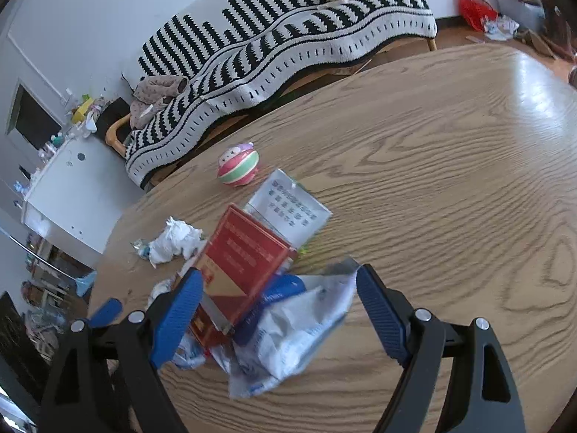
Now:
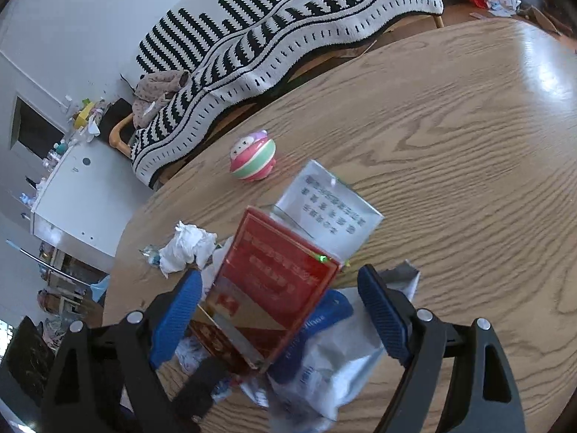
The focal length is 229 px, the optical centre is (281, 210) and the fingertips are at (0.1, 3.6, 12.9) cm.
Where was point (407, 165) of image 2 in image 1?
[366, 178]
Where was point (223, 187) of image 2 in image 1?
[211, 190]
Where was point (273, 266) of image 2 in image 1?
[243, 246]
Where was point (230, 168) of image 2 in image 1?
[218, 173]
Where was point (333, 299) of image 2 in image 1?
[291, 281]
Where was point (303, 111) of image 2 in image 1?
[285, 128]
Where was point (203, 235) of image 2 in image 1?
[190, 231]
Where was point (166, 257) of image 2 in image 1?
[156, 248]
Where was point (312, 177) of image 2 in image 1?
[277, 182]
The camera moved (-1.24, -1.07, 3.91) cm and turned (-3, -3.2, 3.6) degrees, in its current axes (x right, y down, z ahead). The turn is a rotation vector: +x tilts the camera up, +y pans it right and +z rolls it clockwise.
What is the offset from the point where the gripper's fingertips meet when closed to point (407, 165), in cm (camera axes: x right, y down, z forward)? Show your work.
Match in image 1: (366, 178)
Lens distortion: too large to triangulate
Depth ≈ 16.7 cm
Right of the camera ≈ 10.5 cm
Down from the camera ≈ -3.7 cm
From the fingertips = (right, down, depth) - fingertips = (10.5, -3.7, 16.7) - (0.1, 3.6, 12.9) = (10.4, -7.3, 3.8) cm
Is that point where the fingertips would close? no
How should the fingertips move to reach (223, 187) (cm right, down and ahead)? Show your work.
Match in image 1: (211, 190)
Lens distortion: small
Without the rotation = (211, 190) rotated by (3, 3.2, -3.6) degrees = (223, 182)
Parallax in y = 182 - 187 = -5 px, too small to triangulate
Depth ≈ 31.5 cm
Right of the camera ≈ -8.3 cm
Down from the camera ≈ -3.3 cm
From the fingertips = (right, down, depth) - fingertips = (-8.3, -3.3, 31.5) - (0.1, 3.6, 12.9) = (-8.4, -6.9, 18.6) cm
Is that point where the fingertips would close? no
